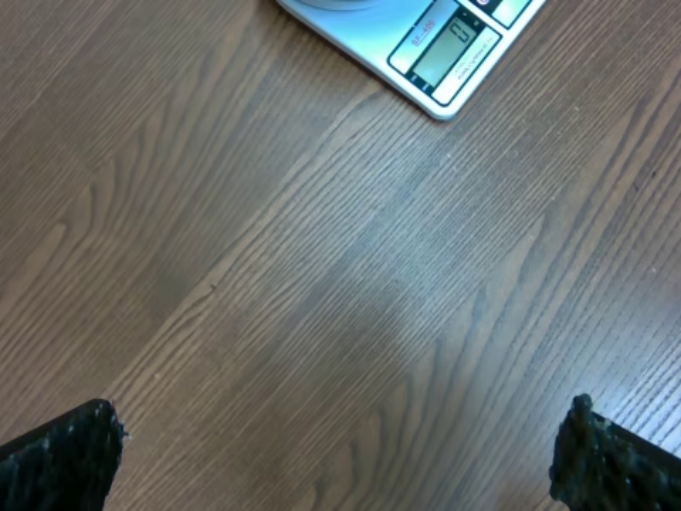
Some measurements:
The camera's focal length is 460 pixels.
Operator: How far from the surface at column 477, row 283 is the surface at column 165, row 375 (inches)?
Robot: ~9.5 inches
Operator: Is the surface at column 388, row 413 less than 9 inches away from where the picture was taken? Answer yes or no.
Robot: No
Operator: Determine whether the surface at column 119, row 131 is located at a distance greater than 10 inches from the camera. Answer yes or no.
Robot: Yes
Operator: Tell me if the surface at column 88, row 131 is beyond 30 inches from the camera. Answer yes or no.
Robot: No
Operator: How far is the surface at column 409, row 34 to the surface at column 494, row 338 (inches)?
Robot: ~8.8 inches
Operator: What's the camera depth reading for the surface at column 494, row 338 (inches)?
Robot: ~12.8 inches
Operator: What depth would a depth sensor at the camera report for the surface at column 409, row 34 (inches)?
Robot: ~12.9 inches
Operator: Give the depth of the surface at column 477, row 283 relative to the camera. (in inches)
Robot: ~13.0 inches
